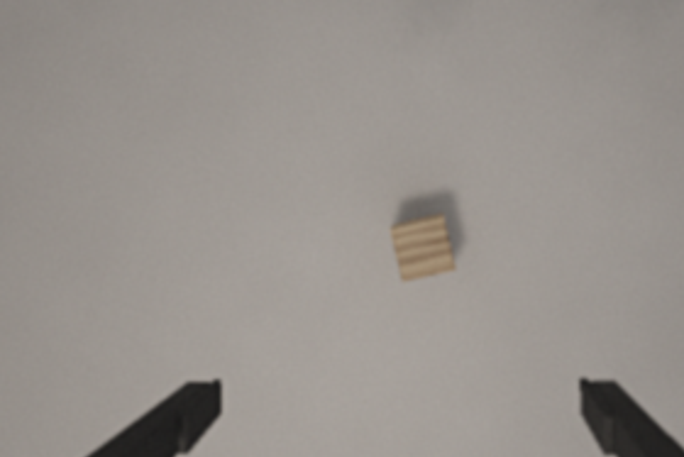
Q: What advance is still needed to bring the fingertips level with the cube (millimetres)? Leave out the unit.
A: 222
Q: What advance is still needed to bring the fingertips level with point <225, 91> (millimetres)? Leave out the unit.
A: 265
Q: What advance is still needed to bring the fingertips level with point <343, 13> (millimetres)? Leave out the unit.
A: 268
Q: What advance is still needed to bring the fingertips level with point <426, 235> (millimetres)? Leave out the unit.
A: 222
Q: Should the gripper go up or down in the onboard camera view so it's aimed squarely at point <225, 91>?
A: up
